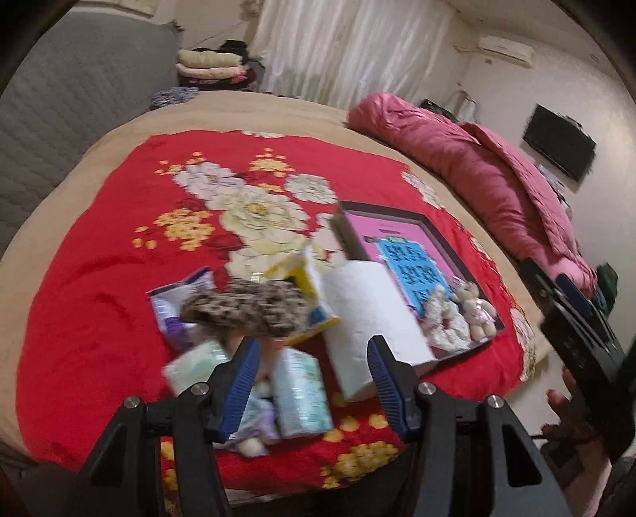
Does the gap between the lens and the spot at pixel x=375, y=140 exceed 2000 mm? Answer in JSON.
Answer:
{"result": false}
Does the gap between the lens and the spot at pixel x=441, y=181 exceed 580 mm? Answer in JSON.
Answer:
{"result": true}
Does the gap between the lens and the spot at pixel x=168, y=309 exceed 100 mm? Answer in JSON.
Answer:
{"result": true}
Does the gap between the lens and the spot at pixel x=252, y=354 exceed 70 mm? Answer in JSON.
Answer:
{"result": true}
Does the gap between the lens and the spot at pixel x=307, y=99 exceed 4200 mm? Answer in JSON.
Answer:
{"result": false}
